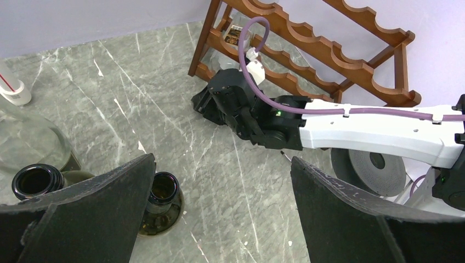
Operator: Estimate the left/right move needed to align the gripper with the rack located at (323,49). A rough figure will do.
Robot: Right: 16 cm.
Operator: Estimate the left/right move needed to align the gripper with the bottle located at (39,179). A rough figure will do.
Robot: Left: 14 cm.
Operator: If we only count the gripper's forward direction, how far is the rack located at (323,49) from the fingertips? A rough figure will do.
Robot: 28 cm.
